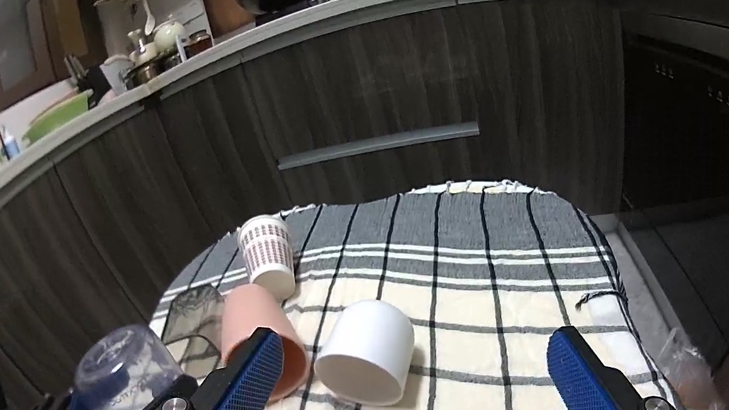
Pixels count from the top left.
If every pixel's x is replaced by the image width minus x, which side of the dishwasher does the pink cup at (x=252, y=309) land on, left or right?
A) right
B) left
A
If a horizontal line sweeps down the photo from its top edge, which would it touch first, the pink cup at (x=252, y=309) or the dishwasher?
A) the pink cup
B) the dishwasher
B
Cropping slivers off the image's lower edge, which object is lost sooner, the dishwasher or the pink cup at (x=252, y=309)?
A) the pink cup
B) the dishwasher
A
If this photo were cut into a left photo and a right photo, which one, right or left, would the dishwasher mostly fit into?
A) right
B) left
A
If a robot that mixes up left and right were told to grab the one on the right in this view, which of the white cup at (x=367, y=354) or the pink cup at (x=252, y=309) would it grab?
A) the pink cup
B) the white cup
A
